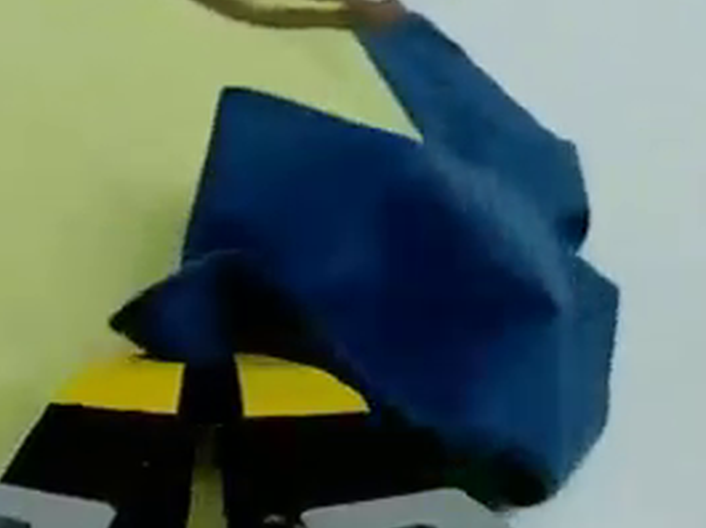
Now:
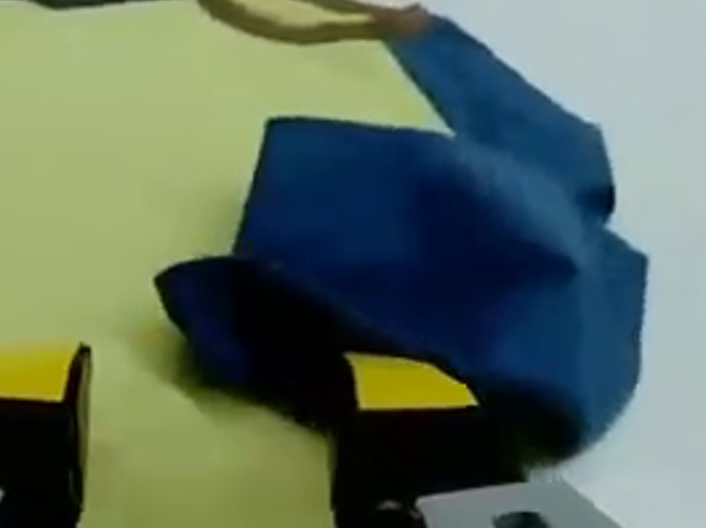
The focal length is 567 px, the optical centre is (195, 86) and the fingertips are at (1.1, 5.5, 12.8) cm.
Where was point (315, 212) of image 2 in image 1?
[277, 204]
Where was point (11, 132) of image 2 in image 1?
out of view
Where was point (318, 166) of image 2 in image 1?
[278, 150]
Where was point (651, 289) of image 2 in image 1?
[621, 325]
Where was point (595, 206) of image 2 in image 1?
[570, 232]
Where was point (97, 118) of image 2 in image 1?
[38, 87]
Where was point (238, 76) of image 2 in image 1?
[198, 53]
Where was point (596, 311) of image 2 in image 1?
[569, 350]
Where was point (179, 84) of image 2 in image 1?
[131, 57]
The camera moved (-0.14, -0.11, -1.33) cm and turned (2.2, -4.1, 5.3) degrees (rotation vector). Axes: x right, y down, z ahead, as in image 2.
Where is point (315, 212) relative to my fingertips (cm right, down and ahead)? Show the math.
In image 1: (277, 204)
Lens distortion: too large to triangulate
Depth by eye ≈ 13.4 cm
Right of the camera = (x − centre x) × depth / focal length = (315 − 195) × 13.4 / 567 = 2.8 cm
Down from the camera = (y − centre y) × depth / focal length = (212 − 86) × 13.4 / 567 = 3.0 cm
From the fingertips = (right, down, depth) − fingertips = (2.8, 3.0, 13.4) − (1.1, 5.5, 12.8) = (1.7, -2.5, 0.6) cm
If I closed now, would that point be between the fingertips? no
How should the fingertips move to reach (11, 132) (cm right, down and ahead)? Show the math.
In image 1: out of view, so can't triangulate
Depth by eye ≈ 20.3 cm
Right of the camera ≈ -6.9 cm
Down from the camera ≈ 1.7 cm
From the fingertips = (right, down, depth) − fingertips = (-6.9, 1.7, 20.3) − (1.1, 5.5, 12.8) = (-8.0, -3.8, 7.5) cm
If I closed now, would that point be between the fingertips? no
